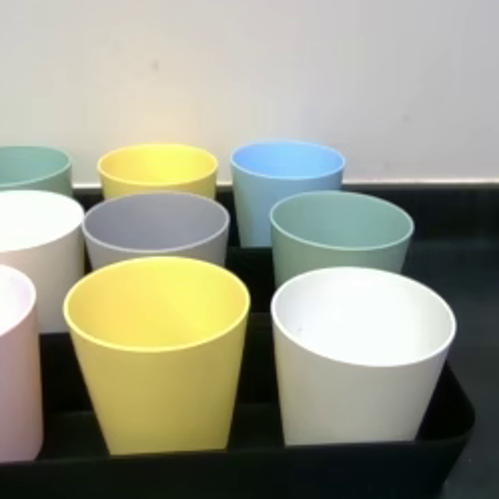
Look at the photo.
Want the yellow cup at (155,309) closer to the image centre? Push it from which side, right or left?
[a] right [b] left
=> [b] left
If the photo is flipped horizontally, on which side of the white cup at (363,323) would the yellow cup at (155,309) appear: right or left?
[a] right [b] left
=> [a] right
